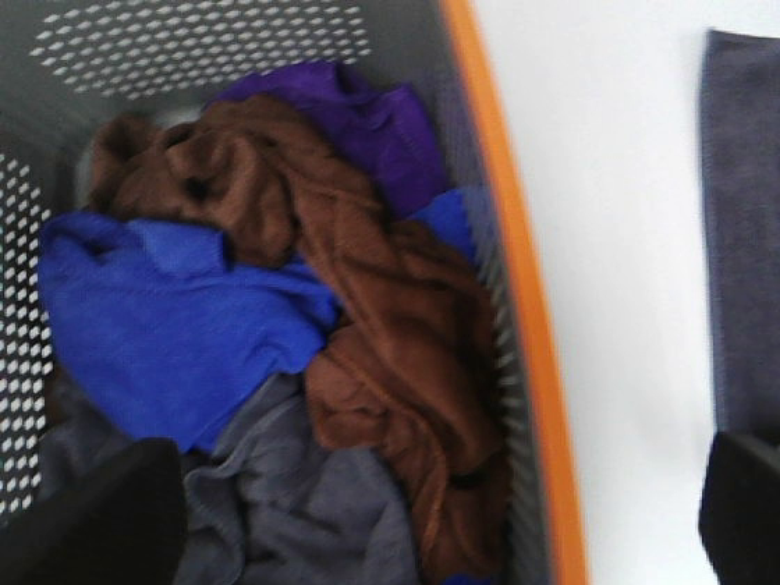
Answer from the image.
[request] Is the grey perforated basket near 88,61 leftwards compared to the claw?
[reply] yes
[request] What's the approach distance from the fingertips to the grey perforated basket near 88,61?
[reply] Approx. 11.4in.
